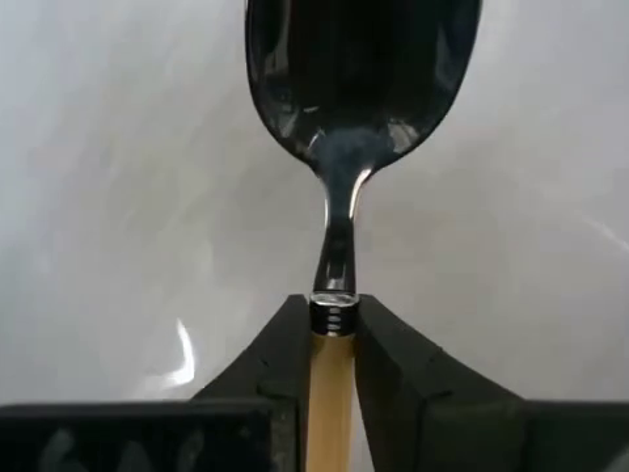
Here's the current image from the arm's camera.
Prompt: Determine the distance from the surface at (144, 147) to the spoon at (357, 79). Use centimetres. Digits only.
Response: 6.8

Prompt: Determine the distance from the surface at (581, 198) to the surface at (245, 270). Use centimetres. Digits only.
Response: 12.1

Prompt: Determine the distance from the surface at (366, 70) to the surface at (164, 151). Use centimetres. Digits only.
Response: 6.6

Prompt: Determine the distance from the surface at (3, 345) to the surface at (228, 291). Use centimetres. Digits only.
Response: 7.8

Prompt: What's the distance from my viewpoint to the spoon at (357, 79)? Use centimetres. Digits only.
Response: 9.0

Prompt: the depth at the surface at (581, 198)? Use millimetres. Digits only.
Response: 154

